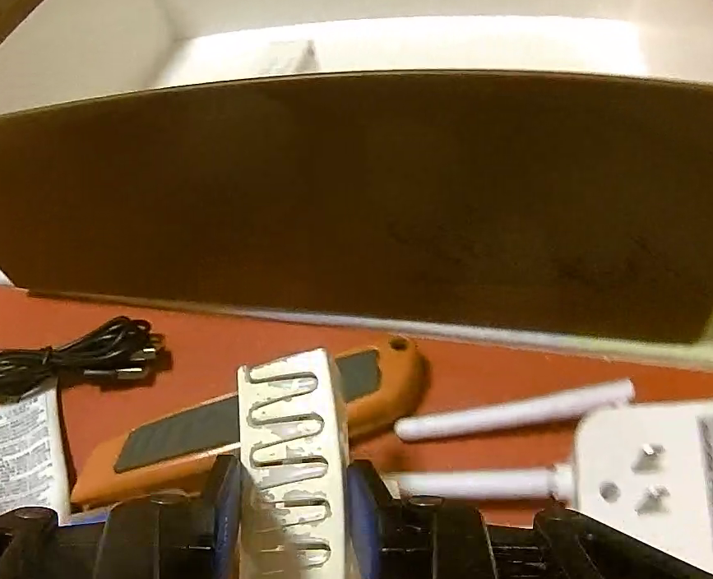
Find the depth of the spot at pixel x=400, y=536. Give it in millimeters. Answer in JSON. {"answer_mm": 94}
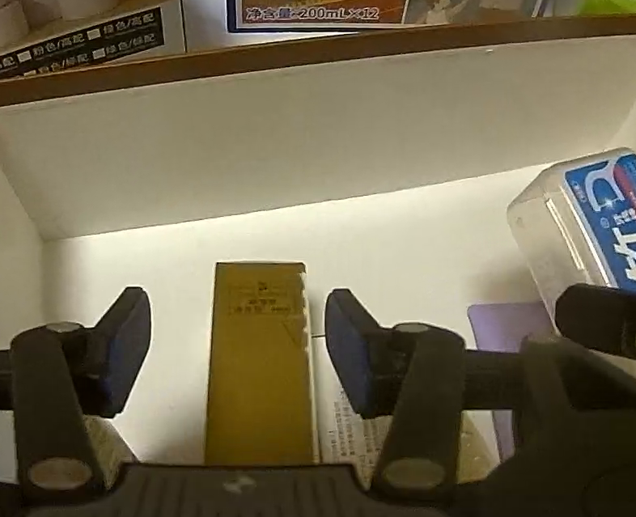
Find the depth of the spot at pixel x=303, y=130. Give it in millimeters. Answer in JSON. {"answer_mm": 257}
